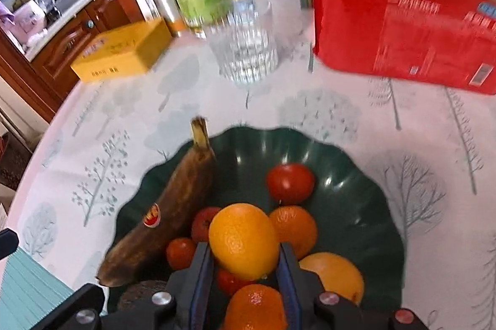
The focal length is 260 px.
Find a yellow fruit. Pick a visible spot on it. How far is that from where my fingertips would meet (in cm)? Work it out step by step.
Where the fingertips would meet: at (246, 253), depth: about 12.9 cm
Yellow fruit: at (241, 234), depth: about 10.7 cm
Forward = object depth - fingertip depth = 10.7 - 12.9 = -2.2 cm
Right of the fingertips: about -0.2 cm
Down from the fingertips: about -1.5 cm
Distance = sqrt(forward^2 + right^2 + down^2) = sqrt((-2.2)^2 + (-0.2)^2 + (-1.5)^2) = 2.7 cm
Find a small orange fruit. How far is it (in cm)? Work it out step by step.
Position in the image: (295, 226)
Edges: (276, 209), (313, 245)
Size in pixels = sqrt((313 - 276)^2 + (245 - 209)^2) = 52 px
Actual size: about 3.5 cm
Depth = focal length * actual size / size in pixels = 260 * 3.5 / 52 = 17.5 cm
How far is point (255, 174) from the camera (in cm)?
22.1
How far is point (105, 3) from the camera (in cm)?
104.3
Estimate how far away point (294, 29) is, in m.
0.313
